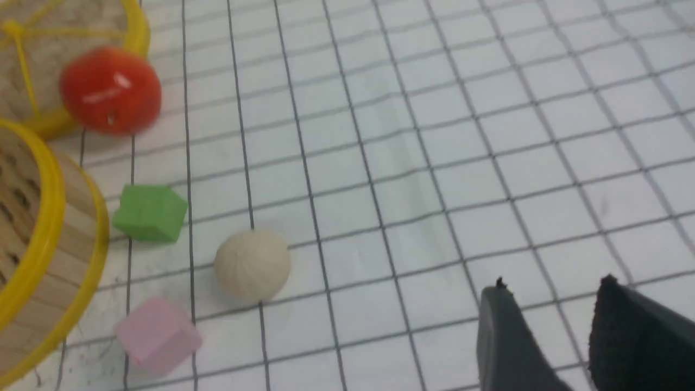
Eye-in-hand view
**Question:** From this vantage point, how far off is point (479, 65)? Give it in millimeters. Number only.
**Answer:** 418

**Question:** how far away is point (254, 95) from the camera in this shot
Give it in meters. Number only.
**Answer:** 0.439

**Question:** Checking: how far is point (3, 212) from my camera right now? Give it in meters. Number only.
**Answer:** 0.381

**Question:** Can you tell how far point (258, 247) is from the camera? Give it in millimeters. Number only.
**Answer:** 322

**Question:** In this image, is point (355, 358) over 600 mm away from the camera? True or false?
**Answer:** false

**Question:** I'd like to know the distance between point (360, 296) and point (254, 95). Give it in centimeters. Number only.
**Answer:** 21.3

